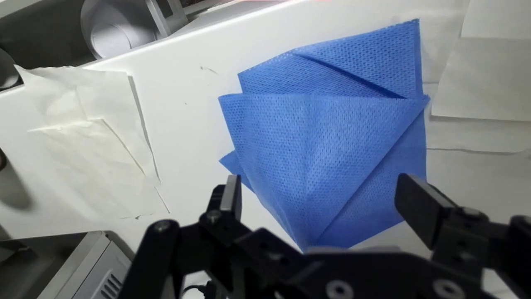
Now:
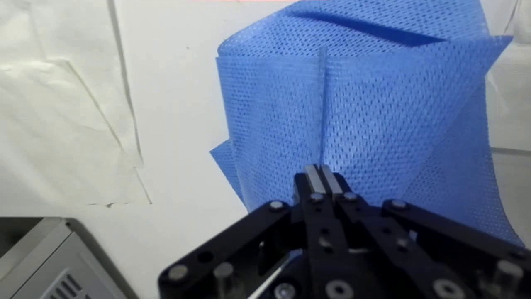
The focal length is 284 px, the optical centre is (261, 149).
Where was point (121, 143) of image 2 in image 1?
[143, 171]
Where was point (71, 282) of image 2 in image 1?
[114, 279]
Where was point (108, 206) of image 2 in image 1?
[137, 218]
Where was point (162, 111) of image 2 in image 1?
[172, 146]
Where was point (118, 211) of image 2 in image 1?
[144, 221]
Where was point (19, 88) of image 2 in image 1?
[68, 140]
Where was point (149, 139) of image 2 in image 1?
[164, 166]
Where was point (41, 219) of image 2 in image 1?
[86, 234]
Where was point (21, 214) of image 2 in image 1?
[68, 232]
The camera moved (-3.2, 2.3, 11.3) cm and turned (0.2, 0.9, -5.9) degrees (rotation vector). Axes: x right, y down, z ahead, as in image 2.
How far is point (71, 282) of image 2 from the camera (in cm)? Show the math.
Match in image 1: (114, 279)
Lens distortion: small
Corrected for the turn = (114, 279) rotated by (-0.2, -0.9, 5.9) degrees = (95, 265)
Shift in x = 95 - 71 = 24 px
Pixels from centre = 95 - 261 = -166 px
Depth = (focal length × move right - pixels from centre × move ahead) / shift = (284 × (-3.2) - (-166) × 11.3) / 24 = (-908.8 - (-1875.8)) / 24 = 967 / 24 = 40.3 cm
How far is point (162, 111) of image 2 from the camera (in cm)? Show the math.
Match in image 1: (172, 146)
Lens distortion: small
Corrected for the turn = (172, 146) rotated by (-0.2, -0.9, 5.9) degrees = (168, 138)
Shift in y = 138 - 111 = 27 px
Pixels from centre = 138 - 149 = -11 px
Depth = (focal length × move down - pixels from centre × move ahead) / shift = (284 × 2.3 - (-11) × 11.3) / 27 = (653.2 - (-124.3)) / 27 = 777.5 / 27 = 28.8 cm
